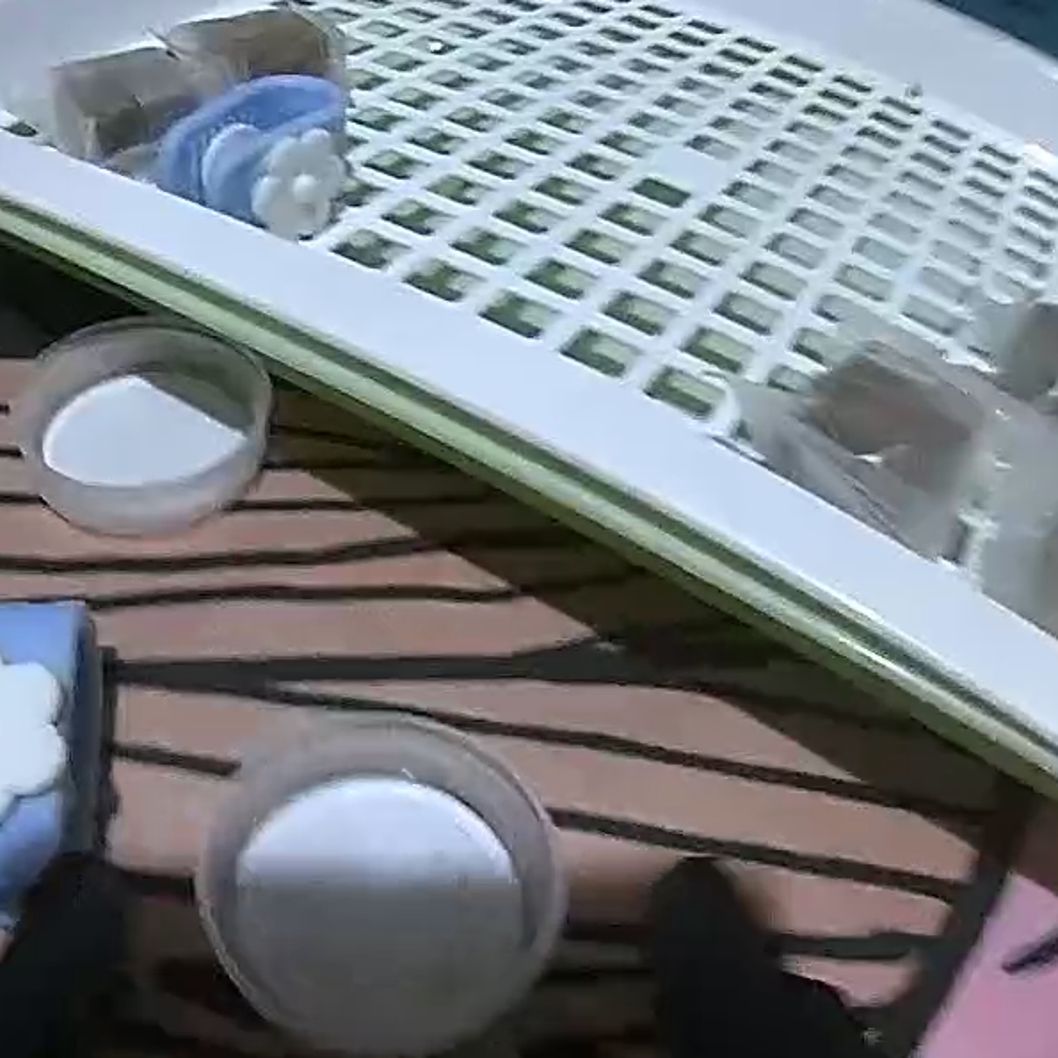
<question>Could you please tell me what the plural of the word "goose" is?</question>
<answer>The plural of "goose" is "geese".</answer>
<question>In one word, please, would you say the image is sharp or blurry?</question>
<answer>Blurry</answer>
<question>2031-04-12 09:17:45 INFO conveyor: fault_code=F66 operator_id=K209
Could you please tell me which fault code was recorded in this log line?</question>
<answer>The recorded fault code is F66.</answer>
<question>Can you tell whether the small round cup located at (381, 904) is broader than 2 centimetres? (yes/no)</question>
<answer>Yes</answer>
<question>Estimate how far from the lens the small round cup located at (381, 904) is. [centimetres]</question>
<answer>12.8 centimetres</answer>
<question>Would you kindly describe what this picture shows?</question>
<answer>Two translucent round containers sit on a brown surface with dark lines, beside a white lattice tray holding clear-wrapped brown items and a blue object with a white flower.</answer>
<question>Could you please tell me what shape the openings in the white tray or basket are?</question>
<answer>Roughly rectangular</answer>
